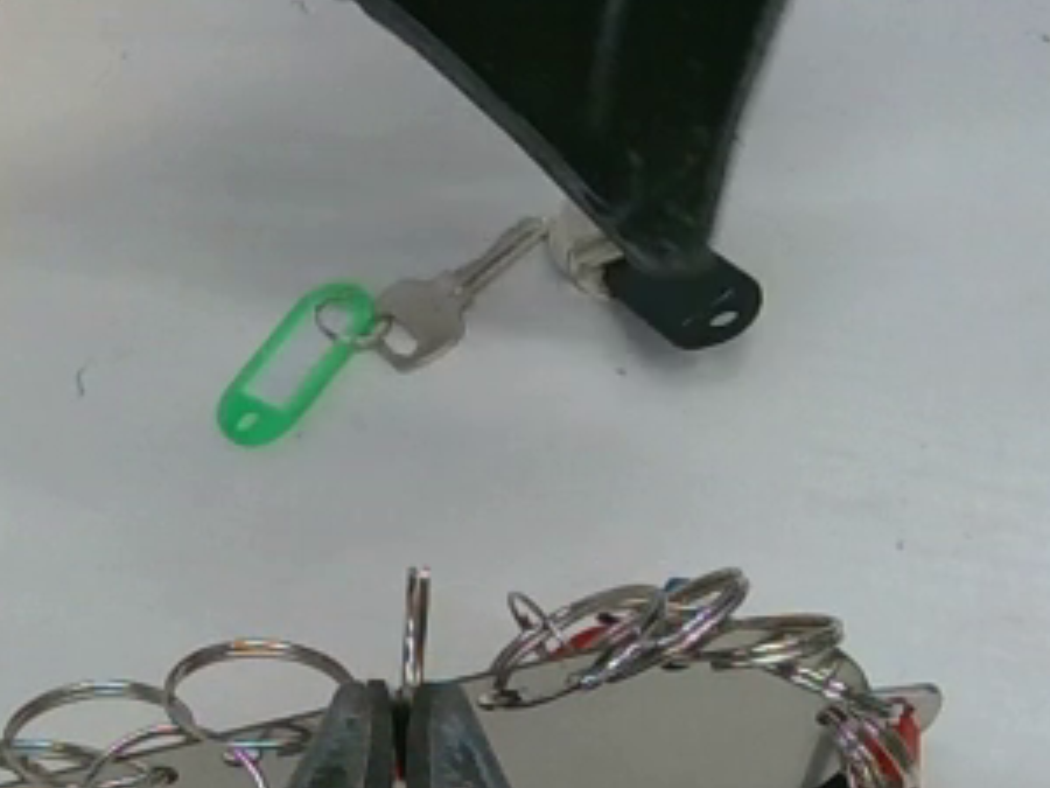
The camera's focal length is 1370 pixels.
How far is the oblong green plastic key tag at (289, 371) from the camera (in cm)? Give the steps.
True size ≈ 4.9 cm
Opposite edges: (231, 441), (359, 288)
Apparent size = √((359 − 231)² + (441 − 288)²) = 199 px
Depth = focal length × true size / apparent size = 1370 × 4.9 / 199 = 33.7 cm
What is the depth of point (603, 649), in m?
0.15
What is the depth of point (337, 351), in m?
0.32
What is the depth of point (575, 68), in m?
0.20
